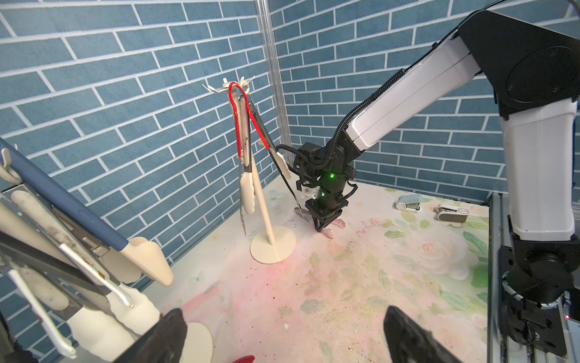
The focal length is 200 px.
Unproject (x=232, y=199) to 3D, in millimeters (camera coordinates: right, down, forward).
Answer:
(-202, 20, 804)

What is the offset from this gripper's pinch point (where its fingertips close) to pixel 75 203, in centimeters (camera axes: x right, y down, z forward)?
(-25.6, -4.1, 15.4)

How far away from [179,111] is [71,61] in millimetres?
214

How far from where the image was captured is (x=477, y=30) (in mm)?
218

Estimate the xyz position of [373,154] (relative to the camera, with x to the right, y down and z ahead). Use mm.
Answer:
(339, -138, 760)

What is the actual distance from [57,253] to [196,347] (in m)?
0.32

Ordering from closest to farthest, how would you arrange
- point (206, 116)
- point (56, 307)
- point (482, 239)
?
point (56, 307)
point (482, 239)
point (206, 116)

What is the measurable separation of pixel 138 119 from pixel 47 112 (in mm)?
150

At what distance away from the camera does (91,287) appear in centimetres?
24.2

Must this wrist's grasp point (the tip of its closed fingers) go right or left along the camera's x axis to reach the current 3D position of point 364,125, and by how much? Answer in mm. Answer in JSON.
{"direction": "right", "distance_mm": 138}

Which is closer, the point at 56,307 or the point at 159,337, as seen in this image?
the point at 159,337

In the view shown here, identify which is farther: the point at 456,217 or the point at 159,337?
the point at 456,217

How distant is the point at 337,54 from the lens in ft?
2.15

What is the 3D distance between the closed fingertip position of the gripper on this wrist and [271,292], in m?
0.43

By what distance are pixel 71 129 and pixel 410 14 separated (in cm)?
82.2

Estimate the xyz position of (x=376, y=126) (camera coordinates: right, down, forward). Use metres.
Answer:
(0.155, -0.105, 0.339)

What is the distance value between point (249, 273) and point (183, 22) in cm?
64.3

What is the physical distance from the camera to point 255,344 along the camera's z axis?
1.333ft

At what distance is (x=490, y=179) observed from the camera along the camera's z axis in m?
0.59

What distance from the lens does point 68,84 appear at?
1.330ft

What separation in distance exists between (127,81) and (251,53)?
41.3 centimetres

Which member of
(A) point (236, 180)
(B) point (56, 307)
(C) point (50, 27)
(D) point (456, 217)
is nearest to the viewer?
(B) point (56, 307)

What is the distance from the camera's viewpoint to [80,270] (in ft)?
0.75

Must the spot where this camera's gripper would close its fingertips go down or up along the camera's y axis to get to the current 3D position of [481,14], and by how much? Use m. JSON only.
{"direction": "up", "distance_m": 0.226}

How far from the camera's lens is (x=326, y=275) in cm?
49.5

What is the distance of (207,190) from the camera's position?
70.6cm
